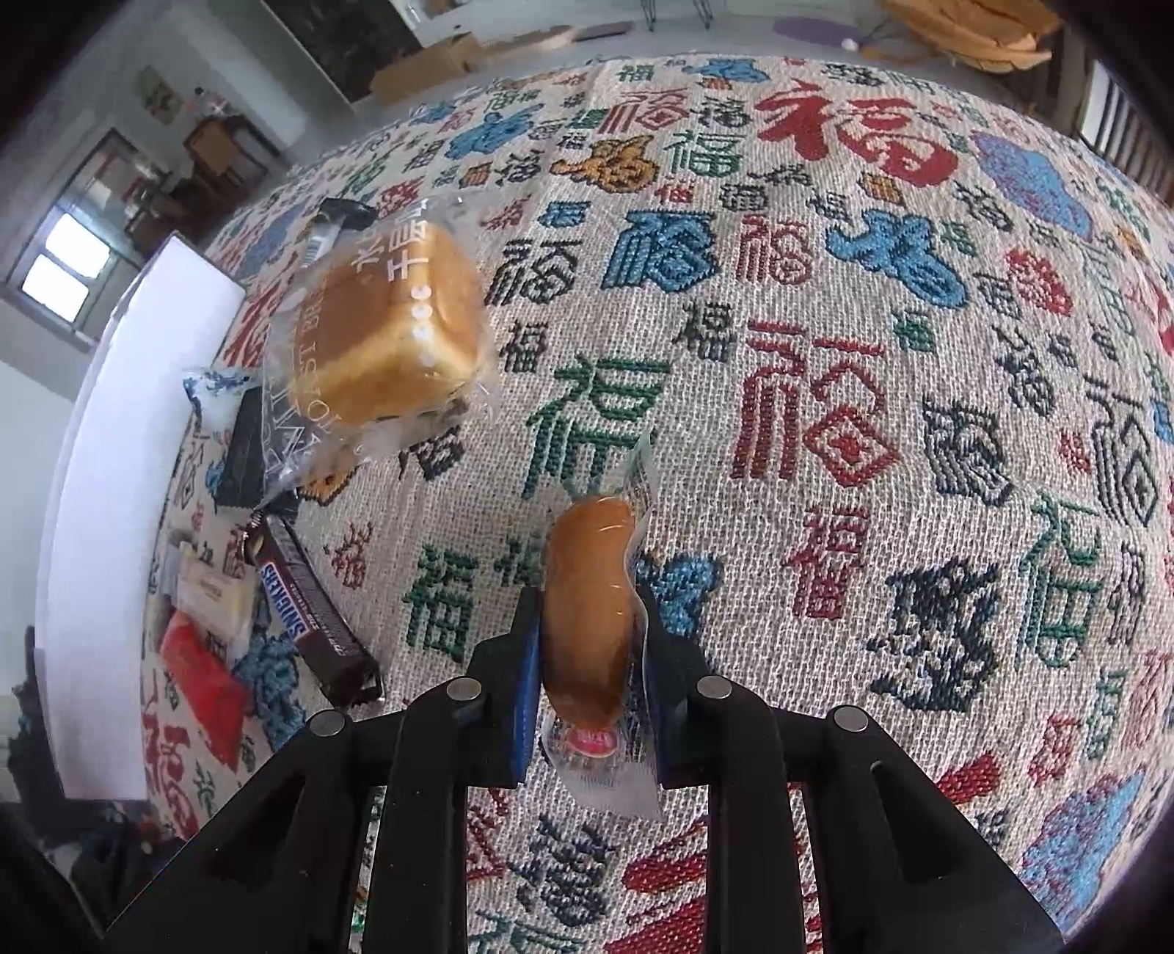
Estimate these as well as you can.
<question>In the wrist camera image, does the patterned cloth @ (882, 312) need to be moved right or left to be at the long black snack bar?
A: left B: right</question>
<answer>A</answer>
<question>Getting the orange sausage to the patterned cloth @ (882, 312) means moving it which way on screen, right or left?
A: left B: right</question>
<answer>B</answer>
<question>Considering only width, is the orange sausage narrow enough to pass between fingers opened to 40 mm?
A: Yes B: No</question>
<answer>A</answer>
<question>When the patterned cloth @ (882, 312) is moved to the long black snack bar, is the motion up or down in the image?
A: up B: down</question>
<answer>B</answer>
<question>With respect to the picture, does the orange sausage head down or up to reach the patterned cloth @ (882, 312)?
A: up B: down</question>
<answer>A</answer>
